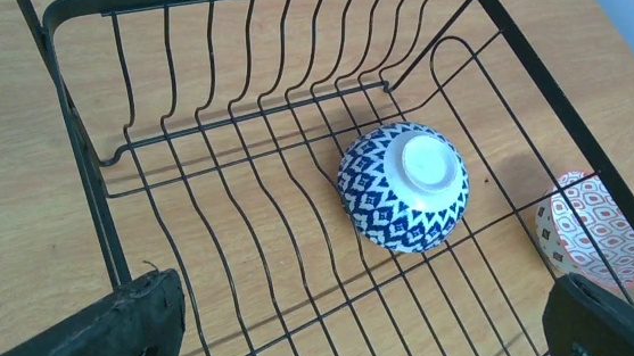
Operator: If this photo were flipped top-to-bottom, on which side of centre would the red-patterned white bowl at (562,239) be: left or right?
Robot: right
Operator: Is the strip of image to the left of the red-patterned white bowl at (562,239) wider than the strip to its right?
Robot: yes
